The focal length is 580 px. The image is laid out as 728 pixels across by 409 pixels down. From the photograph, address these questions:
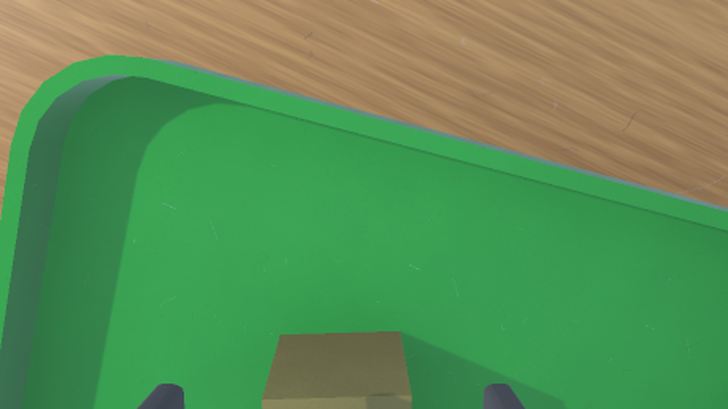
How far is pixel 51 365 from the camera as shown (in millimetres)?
191

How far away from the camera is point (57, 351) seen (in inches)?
7.46

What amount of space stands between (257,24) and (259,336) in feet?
0.323

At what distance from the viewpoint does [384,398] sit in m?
0.152

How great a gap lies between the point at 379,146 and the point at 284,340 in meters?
0.069

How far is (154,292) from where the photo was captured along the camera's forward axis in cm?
18.6

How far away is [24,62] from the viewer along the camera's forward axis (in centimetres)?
17.3

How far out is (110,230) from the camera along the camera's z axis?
0.181 meters

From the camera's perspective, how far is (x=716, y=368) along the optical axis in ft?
0.639

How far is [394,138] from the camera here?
6.19 inches

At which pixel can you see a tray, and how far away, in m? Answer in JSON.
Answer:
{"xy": [383, 240], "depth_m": 0.183}

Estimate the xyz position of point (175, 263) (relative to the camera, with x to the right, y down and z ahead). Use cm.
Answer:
(-6.0, 1.9, 18.4)

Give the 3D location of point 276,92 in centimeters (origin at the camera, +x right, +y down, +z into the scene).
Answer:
(-2.3, -3.0, 15.4)

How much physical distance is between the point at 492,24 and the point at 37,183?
141mm

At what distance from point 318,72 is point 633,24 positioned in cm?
9.5
